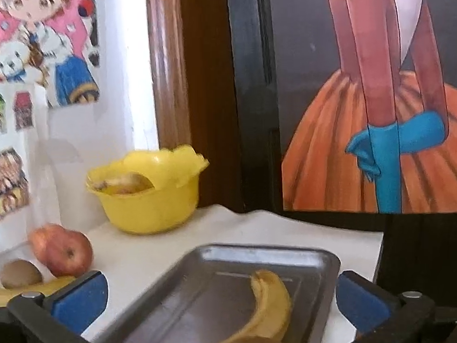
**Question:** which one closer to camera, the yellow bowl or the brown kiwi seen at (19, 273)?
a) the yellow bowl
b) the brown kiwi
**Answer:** b

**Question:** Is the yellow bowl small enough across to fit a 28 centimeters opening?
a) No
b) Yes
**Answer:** b

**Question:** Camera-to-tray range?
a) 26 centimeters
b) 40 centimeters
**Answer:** b

